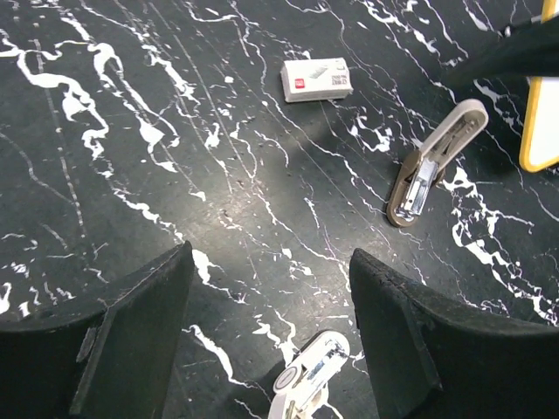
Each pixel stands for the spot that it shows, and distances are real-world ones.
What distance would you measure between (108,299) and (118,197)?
19.1 cm

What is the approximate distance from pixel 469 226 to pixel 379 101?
14.2 centimetres

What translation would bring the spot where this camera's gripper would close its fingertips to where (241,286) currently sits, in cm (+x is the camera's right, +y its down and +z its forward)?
(-2.3, 3.9, 11.7)

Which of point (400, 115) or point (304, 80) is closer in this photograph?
point (304, 80)

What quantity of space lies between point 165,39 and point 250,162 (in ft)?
0.413

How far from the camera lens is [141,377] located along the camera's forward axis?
9.4 centimetres

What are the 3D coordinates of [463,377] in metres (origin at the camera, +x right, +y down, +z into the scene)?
(0.033, 0.029, 0.059)

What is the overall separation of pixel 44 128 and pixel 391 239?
0.291 m

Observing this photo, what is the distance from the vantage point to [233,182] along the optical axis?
0.277m

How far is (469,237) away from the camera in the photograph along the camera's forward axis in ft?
1.025

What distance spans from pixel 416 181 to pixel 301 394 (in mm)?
192

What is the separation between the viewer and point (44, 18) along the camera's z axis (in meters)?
0.267

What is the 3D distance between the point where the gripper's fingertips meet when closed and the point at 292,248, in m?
0.131

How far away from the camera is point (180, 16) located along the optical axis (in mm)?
290

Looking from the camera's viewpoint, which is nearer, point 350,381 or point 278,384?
point 278,384

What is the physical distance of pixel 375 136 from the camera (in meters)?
0.309

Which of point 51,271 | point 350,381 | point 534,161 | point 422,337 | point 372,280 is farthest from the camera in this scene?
point 534,161

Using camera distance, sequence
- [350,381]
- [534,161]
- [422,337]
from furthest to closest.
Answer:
[534,161], [350,381], [422,337]

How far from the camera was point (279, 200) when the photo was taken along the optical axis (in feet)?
0.927

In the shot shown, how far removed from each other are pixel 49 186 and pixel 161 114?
0.323 feet

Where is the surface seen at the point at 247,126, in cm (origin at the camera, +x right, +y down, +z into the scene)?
(-2.1, -7.2, 28.7)

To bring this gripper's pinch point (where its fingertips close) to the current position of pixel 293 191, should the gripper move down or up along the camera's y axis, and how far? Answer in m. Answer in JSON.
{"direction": "up", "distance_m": 0.036}

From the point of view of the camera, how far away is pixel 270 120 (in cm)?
29.1

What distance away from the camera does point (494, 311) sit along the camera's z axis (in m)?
0.306

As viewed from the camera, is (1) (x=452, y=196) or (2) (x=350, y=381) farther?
(1) (x=452, y=196)

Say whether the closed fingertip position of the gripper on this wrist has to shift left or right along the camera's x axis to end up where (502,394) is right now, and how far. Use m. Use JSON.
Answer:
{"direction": "right", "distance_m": 0.038}

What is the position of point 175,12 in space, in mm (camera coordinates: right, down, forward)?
(-83, -170, 290)
